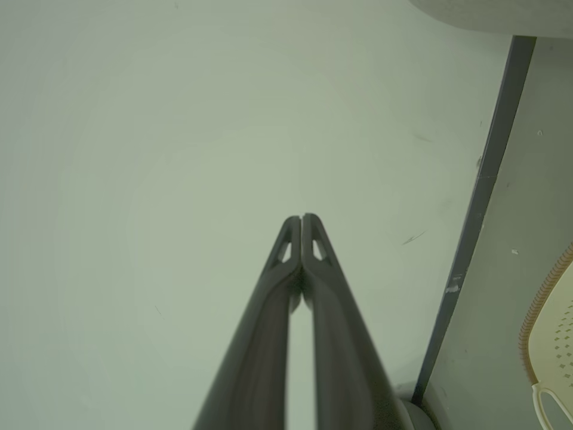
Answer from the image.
From the camera's point of view, is the surface at (410,374) more than 2000 mm away? Return a boolean.
Answer: False
Say how far the surface at (150,272) is from the surface at (410,374). Report lengths in mm. Reply in plain English.
Answer: Measured in 3D, the distance from the surface at (150,272) to the surface at (410,374) is 897 mm.
From this vantage point, how far off is the surface at (192,59), in mm? Reply in plain English.
Answer: In this image, the depth of the surface at (192,59) is roughly 460 mm.
In this picture, how far from the camera is the surface at (133,52), in mm? Reply in plain English.
Answer: The distance between the lens and the surface at (133,52) is 440 mm.
Is the camera more than 320 mm away from the surface at (92,186)? Return a boolean.
Answer: True
Give me the range from the camera to the surface at (216,174). Report lengths in mm. Reply in plain English.
Answer: From the viewpoint of this photo, the surface at (216,174) is 544 mm away.
